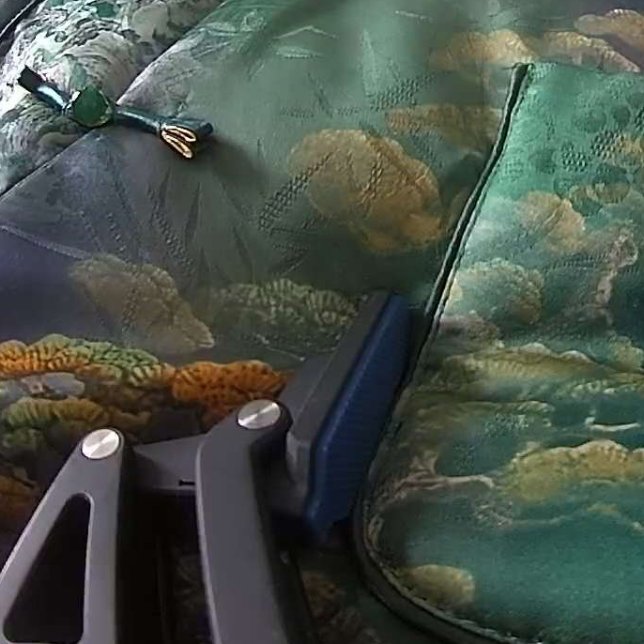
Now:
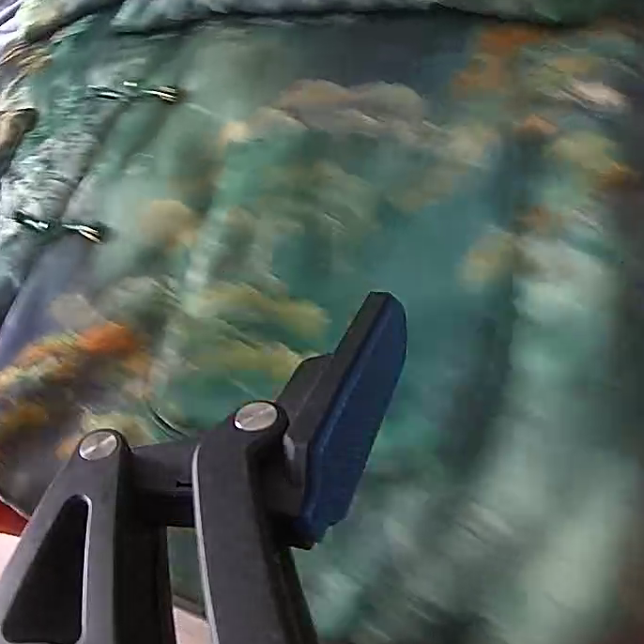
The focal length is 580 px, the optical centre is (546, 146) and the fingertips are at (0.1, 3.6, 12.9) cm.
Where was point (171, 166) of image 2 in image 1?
[376, 64]
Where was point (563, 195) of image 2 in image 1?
out of view
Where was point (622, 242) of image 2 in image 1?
out of view
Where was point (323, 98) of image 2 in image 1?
out of view
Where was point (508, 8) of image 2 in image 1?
out of view
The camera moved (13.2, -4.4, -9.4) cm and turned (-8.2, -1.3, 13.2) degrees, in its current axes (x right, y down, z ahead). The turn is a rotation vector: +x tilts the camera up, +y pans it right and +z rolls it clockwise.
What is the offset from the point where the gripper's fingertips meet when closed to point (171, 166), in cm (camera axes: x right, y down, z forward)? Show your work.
Match in image 1: (376, 64)
Lens distortion: too large to triangulate
Depth by eye ≈ 23.0 cm
Right of the camera ≈ -17.5 cm
Down from the camera ≈ 1.0 cm
From the fingertips = (right, down, depth) − fingertips = (-17.5, 1.0, 23.0) − (0.1, 3.6, 12.9) = (-17.6, -2.6, 10.1) cm
Would the fingertips close on that exact spot? no
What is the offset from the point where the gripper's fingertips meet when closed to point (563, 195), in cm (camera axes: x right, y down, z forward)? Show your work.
Match in image 1: out of view, so can't triangulate
Depth by eye ≈ 19.5 cm
Right of the camera = (x − centre x) × depth / focal length = (563 − 546) × 19.5 / 580 = 0.6 cm
Down from the camera = (y − centre y) × depth / focal length = (195 − 146) × 19.5 / 580 = 1.6 cm
From the fingertips = (right, down, depth) − fingertips = (0.6, 1.6, 19.5) − (0.1, 3.6, 12.9) = (0.5, -2.0, 6.6) cm
Would the fingertips close on that exact spot? no
